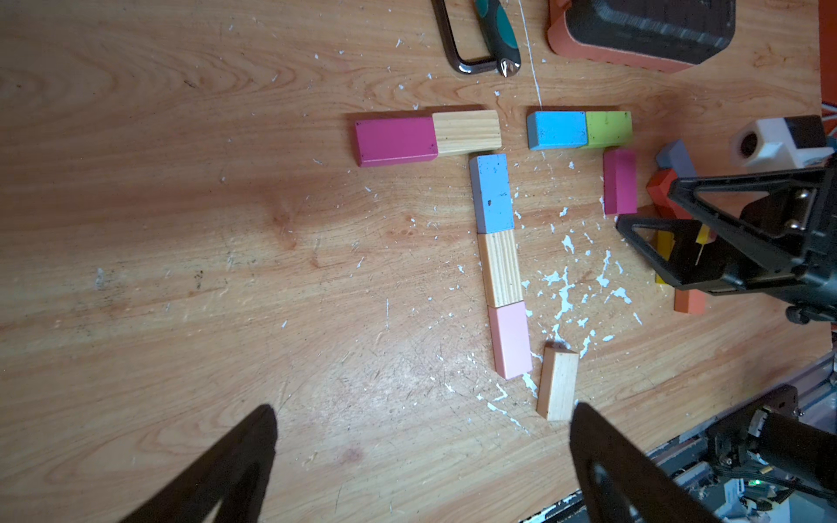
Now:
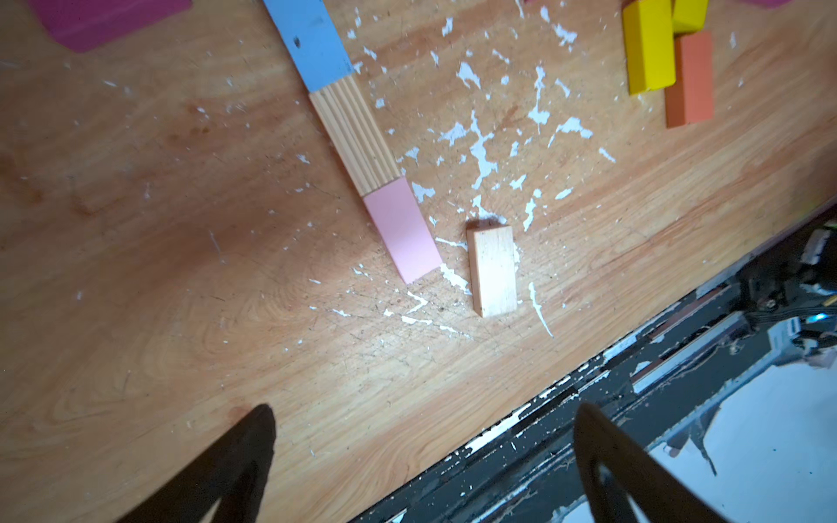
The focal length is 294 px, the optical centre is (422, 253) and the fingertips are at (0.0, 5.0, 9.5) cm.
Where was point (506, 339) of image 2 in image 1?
[552, 442]
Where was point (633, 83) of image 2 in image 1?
[658, 276]
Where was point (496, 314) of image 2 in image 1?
[554, 419]
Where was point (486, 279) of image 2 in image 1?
[555, 390]
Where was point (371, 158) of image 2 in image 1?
[508, 284]
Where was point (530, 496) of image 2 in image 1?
out of view
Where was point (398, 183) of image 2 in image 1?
[519, 305]
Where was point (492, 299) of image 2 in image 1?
[555, 407]
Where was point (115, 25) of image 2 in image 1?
[390, 162]
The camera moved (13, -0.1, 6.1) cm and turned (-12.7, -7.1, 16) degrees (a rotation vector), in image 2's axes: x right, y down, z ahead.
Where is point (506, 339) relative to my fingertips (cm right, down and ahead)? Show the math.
Match in image 1: (552, 442)
Lens distortion: small
With the camera's turn undone = (552, 442) rotated by (12.7, 7.1, -16) degrees = (621, 326)
Disparity in x = 621 - 506 = 115 px
Pixels from centre = 621 - 422 = 199 px
Depth = (focal length * move right - pixels from centre * move ahead) / disparity = (294 * 13 - 199 * 6.1) / 115 = (3822 - 1213.9) / 115 = 2608.1 / 115 = 22.7 cm
Right of the camera: about 6.5 cm
Down from the camera: about 6.3 cm
Offset = (right, down, depth) - fingertips = (6.5, 6.3, 22.7) - (0.0, 5.0, 9.5) = (6.5, 1.3, 13.2) cm
Between the fingers? no
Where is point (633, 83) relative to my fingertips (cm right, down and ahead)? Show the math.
Match in image 1: (658, 276)
Lens distortion: small
With the camera's turn undone = (658, 276) rotated by (12.7, 7.1, -16) degrees = (722, 127)
Disparity in x = 722 - 633 = 89 px
Pixels from centre = 722 - 422 = 300 px
Depth = (focal length * move right - pixels from centre * move ahead) / disparity = (294 * 13 - 300 * 6.1) / 89 = (3822 - 1830) / 89 = 1992 / 89 = 22.4 cm
Right of the camera: about 16.1 cm
Down from the camera: about -12.1 cm
Offset = (right, down, depth) - fingertips = (16.1, -12.1, 22.4) - (0.0, 5.0, 9.5) = (16.1, -17.1, 12.9) cm
Between the fingers? no
